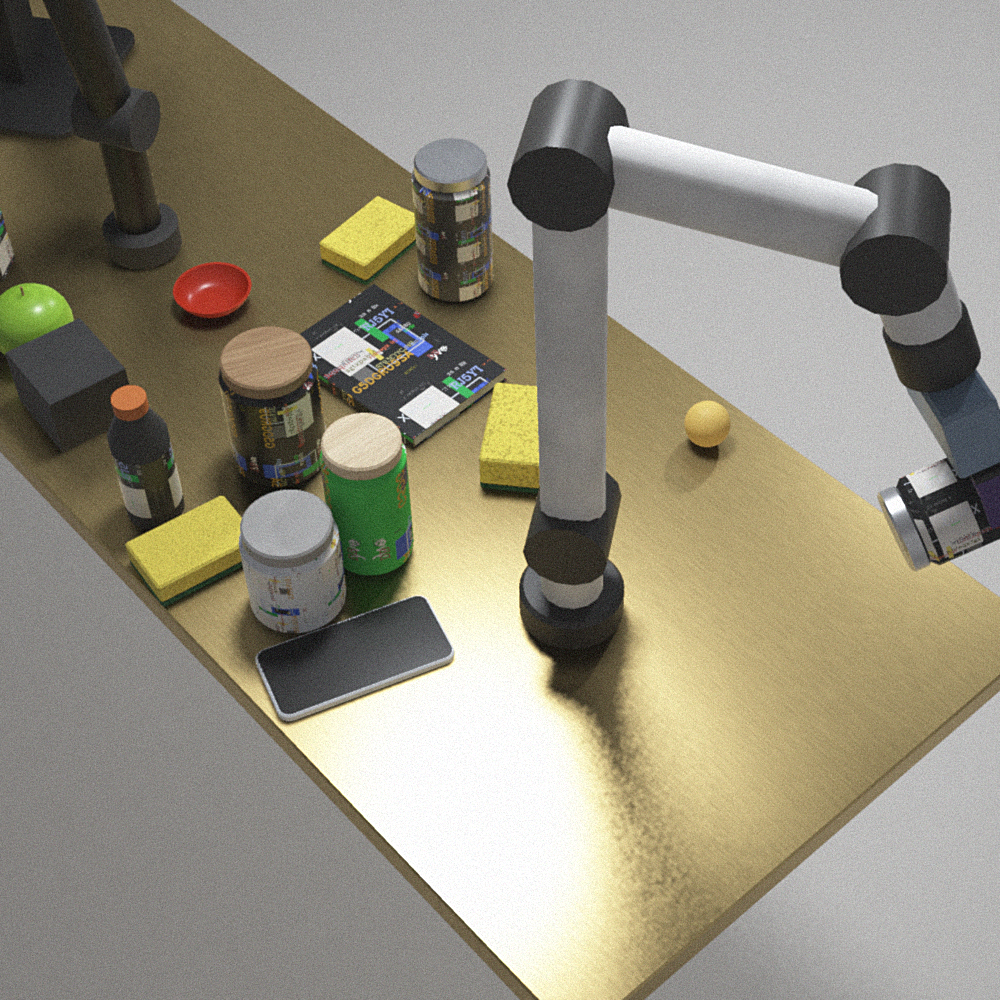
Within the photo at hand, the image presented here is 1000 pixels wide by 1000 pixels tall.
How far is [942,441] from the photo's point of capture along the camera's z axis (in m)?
1.205

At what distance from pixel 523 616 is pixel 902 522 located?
1.155 feet

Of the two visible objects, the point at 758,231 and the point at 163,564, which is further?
the point at 163,564

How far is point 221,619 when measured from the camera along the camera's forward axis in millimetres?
1493

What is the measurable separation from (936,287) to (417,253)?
736 millimetres

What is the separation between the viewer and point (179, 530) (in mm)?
1525

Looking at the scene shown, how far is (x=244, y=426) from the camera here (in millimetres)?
1536

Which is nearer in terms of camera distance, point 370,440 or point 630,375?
point 370,440

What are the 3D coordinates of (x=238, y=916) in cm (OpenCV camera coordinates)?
(-35.1, 56.0, 232.9)

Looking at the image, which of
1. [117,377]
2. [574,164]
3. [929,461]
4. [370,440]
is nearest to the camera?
[574,164]

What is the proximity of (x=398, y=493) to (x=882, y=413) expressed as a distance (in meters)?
1.659

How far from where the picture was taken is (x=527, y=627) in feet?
4.829

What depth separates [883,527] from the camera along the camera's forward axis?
154.8 cm

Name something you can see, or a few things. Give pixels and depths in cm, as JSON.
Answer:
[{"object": "bowl", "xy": [212, 289], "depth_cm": 177.5}, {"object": "ball", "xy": [707, 423], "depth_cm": 158.7}]

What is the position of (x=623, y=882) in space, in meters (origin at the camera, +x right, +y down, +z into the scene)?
(0.094, 0.290, 1.316)

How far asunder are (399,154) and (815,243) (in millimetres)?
2418

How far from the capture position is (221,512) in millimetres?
1538

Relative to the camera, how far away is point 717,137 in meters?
3.463
